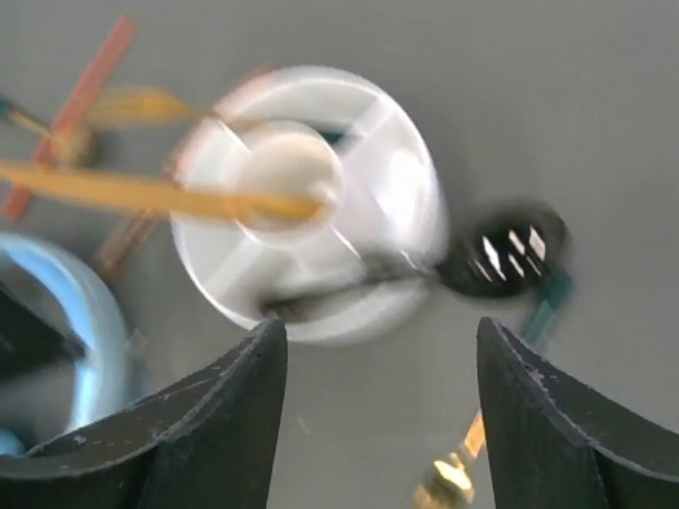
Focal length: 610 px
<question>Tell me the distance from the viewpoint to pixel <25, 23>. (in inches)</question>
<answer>Depth: 21.7 in.</answer>
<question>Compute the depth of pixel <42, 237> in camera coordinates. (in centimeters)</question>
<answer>49.7 cm.</answer>
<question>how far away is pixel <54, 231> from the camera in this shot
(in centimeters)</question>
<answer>Around 49.5 cm.</answer>
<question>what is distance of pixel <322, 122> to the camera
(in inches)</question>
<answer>About 14.5 in from the camera.</answer>
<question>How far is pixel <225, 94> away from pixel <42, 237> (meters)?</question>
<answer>I get 0.185 m.</answer>
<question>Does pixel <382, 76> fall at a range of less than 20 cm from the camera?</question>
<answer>No</answer>
